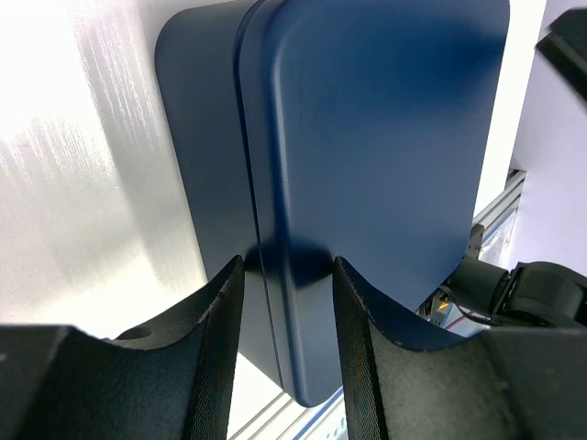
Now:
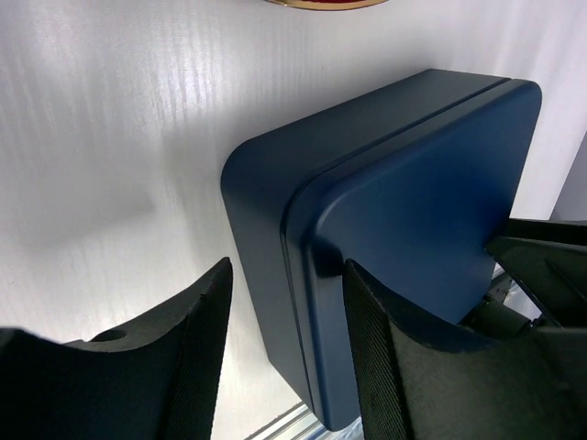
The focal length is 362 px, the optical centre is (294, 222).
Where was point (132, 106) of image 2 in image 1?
out of view
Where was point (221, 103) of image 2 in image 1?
out of view
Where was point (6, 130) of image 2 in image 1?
out of view
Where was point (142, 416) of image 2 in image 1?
on the gripper
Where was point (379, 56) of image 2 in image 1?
out of view
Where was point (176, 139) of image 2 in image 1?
out of view
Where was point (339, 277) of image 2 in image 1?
on the gripper
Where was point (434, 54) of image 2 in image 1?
out of view
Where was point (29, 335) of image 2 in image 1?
on the gripper
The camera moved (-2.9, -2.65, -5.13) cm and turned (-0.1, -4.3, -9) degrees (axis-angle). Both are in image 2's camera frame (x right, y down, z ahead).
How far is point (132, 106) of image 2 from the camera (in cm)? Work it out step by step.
Same point in image 1: out of view, so can't triangulate
Depth by eye ≈ 13.6 cm
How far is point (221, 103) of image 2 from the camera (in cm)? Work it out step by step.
Same point in image 1: out of view, so can't triangulate
Depth by eye ≈ 15.7 cm
